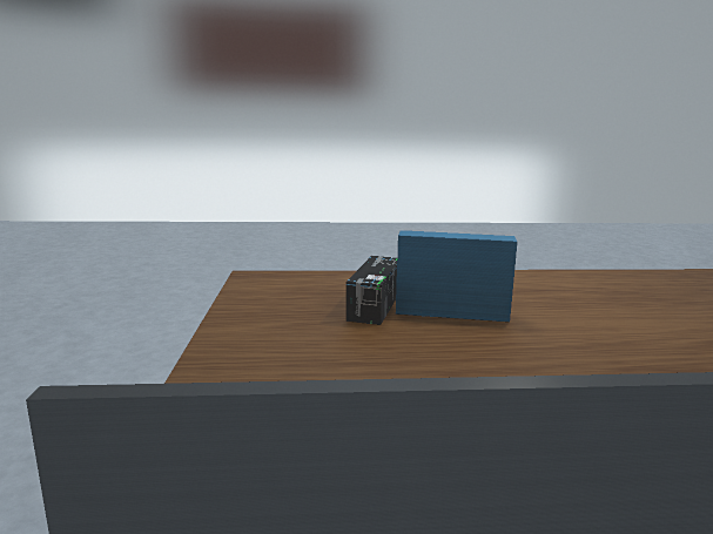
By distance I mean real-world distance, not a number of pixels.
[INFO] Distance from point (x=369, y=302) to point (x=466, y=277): 17.0 centimeters
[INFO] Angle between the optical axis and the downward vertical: 73 degrees
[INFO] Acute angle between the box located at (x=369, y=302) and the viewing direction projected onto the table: 16 degrees
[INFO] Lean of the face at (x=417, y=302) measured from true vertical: 0 degrees
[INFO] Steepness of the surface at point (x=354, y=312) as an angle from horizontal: 90 degrees
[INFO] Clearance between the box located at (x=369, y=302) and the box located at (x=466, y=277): 1.0 centimeters
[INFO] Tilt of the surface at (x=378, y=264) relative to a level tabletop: 0 degrees
